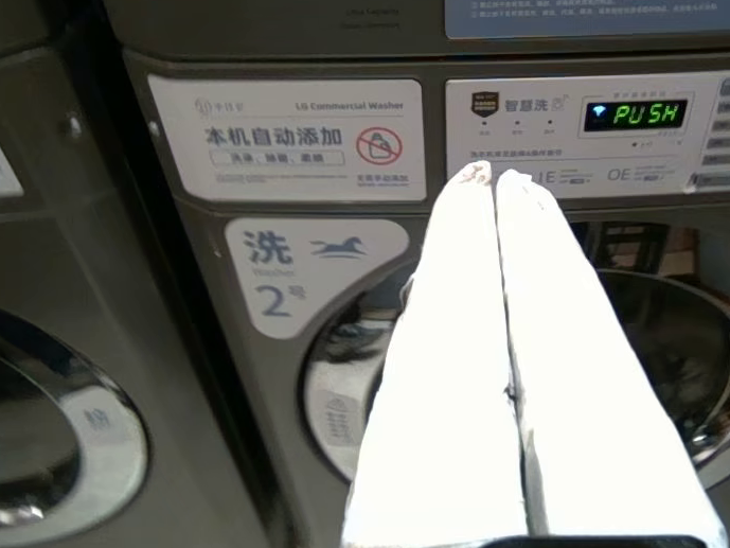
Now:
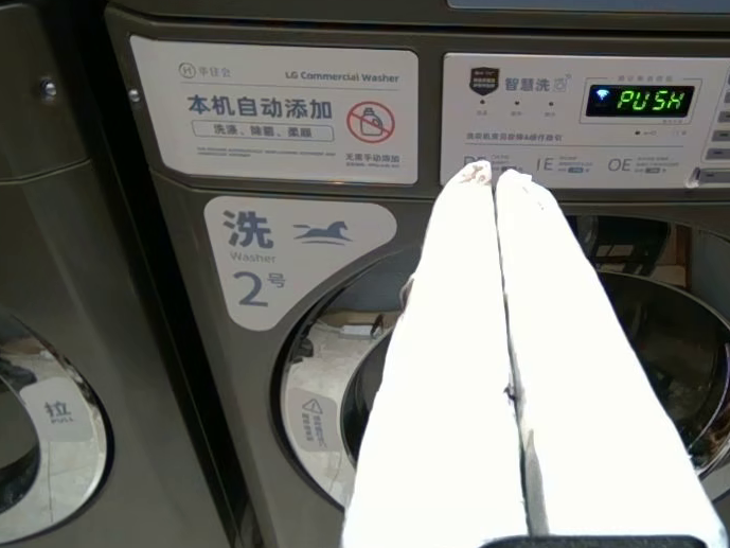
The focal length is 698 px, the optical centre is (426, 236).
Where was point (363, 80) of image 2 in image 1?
[370, 108]
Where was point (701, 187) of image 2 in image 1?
[699, 190]
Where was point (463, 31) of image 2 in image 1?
[463, 59]
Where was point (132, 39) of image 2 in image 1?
[150, 79]
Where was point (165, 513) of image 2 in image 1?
[202, 506]
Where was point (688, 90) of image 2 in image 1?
[681, 103]
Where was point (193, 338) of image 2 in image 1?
[220, 344]
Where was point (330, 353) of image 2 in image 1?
[351, 357]
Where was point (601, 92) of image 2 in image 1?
[597, 109]
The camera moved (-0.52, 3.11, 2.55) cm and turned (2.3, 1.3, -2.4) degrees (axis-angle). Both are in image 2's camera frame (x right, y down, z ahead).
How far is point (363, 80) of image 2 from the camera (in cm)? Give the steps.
In image 1: (370, 108)
Lens distortion: small
Without the rotation = (370, 108) rotated by (-2.3, -1.3, 2.4) degrees = (359, 134)
Shift in y = 134 - 80 = 54 px
Pixels from centre = 134 - 236 = -102 px
Depth = (focal length * move down - pixels from centre * move ahead) / shift = (698 * 3.11 - (-102) * 2.55) / 54 = (2170.78 - (-260.1)) / 54 = 2430.88 / 54 = 45.0 cm
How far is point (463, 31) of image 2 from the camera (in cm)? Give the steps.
In image 1: (463, 59)
Lens distortion: small
Without the rotation = (463, 59) rotated by (-2.3, -1.3, 2.4) degrees = (454, 90)
Shift in y = 90 - 31 = 59 px
Pixels from centre = 90 - 236 = -146 px
Depth = (focal length * move down - pixels from centre * move ahead) / shift = (698 * 3.11 - (-146) * 2.55) / 59 = (2170.78 - (-372.3)) / 59 = 2543.08 / 59 = 43.1 cm
